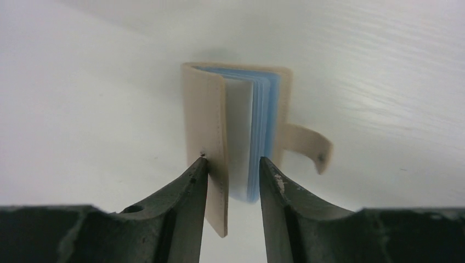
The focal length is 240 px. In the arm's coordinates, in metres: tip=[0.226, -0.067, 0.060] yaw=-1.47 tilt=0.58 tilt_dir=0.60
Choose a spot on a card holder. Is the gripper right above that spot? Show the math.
Card holder: pixel (249, 123)
Where the gripper would land: (233, 161)
Offset right in the image ≈ 0.005 m
Offset up in the image ≈ 0.020 m
Image right, in the arm's axes = (cos(yaw), sin(yaw)) = (cos(-1.47), sin(-1.47)) = (0.101, -0.995)
Image up, in the arm's axes = (-sin(yaw), cos(yaw)) = (0.995, 0.101)
Move = offset right × image right + offset up × image up = 0.005 × (0.101, -0.995) + 0.020 × (0.995, 0.101) = (0.020, -0.003) m
New position = tip + move = (0.226, -0.067) + (0.020, -0.003) = (0.246, -0.070) m
Length of the move = √(0.020² + (-0.003)²) = 0.02022 m
Lined up (within 0.02 m)? 0.02022 ≥ 0.02, so no
